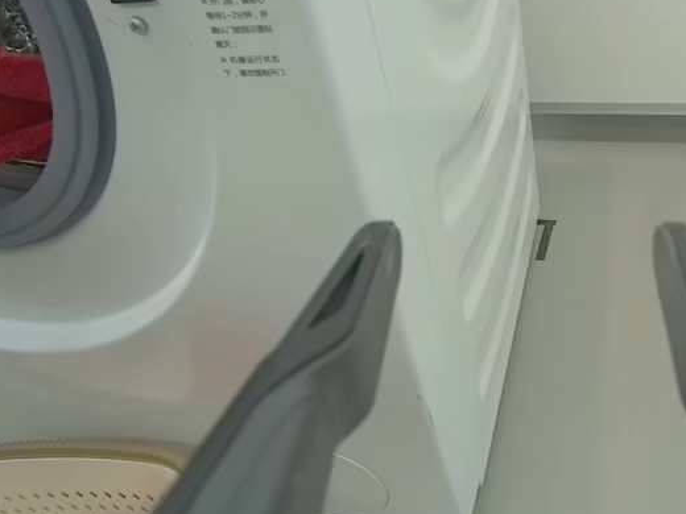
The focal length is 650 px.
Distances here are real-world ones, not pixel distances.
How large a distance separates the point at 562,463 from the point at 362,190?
366mm

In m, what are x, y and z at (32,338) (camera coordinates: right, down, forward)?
(-0.207, 0.054, 0.498)

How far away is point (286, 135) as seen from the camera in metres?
0.31

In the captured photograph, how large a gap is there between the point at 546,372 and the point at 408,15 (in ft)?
1.33

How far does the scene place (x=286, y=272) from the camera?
14.38 inches

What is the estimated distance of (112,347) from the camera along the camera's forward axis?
462mm

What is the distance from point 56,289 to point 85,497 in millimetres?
177

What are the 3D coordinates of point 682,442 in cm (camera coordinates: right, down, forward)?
(29.4, 16.6, 52.5)

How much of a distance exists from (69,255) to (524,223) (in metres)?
0.46

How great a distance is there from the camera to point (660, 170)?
32.84 inches

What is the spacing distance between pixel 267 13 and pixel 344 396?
22.3 cm

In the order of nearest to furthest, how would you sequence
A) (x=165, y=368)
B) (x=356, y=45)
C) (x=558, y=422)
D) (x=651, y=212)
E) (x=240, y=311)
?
(x=356, y=45) < (x=240, y=311) < (x=165, y=368) < (x=558, y=422) < (x=651, y=212)

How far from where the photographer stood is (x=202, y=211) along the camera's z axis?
0.36 metres

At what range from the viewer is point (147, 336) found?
442 millimetres

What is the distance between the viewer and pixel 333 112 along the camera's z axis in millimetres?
291

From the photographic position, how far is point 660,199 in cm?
78.9

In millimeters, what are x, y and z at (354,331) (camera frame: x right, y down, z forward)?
(1, 9, 85)

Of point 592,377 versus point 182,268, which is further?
point 592,377

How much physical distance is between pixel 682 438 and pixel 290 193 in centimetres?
42.6

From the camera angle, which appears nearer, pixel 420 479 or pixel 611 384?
pixel 420 479

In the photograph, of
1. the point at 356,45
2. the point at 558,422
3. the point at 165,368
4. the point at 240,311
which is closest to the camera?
the point at 356,45

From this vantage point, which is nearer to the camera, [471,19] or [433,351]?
[433,351]

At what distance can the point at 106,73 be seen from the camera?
1.139 feet
